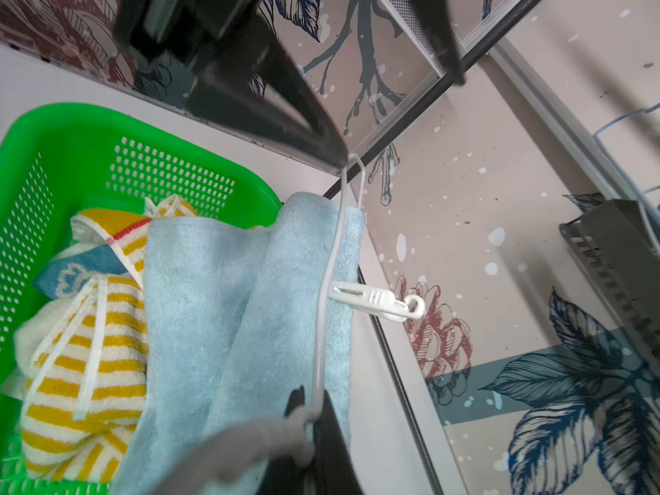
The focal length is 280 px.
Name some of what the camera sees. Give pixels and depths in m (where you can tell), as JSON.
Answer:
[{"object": "light-blue terry towel", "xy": [214, 308], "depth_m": 0.192}, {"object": "white wire hanger", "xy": [326, 274]}, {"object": "yellow-striped towel", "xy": [86, 342]}]

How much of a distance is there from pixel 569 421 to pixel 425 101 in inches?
21.30

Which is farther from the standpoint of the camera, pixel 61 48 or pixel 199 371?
pixel 61 48

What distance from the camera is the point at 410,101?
27.32 inches

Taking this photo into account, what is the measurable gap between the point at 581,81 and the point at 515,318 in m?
0.405

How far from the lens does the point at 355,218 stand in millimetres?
220

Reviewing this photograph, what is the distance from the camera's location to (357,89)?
0.632 m

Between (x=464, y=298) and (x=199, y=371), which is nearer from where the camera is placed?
(x=199, y=371)

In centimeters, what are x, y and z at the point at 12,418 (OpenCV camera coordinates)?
(-24.1, 12.1, 19.3)

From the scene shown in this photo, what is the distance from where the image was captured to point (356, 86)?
62.5 centimetres

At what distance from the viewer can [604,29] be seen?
0.500m

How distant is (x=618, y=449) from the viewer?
46.1 cm

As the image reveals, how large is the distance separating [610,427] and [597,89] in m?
0.510

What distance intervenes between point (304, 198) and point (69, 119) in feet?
0.749

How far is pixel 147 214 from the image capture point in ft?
1.024

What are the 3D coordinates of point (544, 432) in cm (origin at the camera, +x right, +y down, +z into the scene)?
(36.9, 30.0, 51.6)

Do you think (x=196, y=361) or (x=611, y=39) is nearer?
(x=196, y=361)

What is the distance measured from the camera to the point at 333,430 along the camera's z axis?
0.075 meters
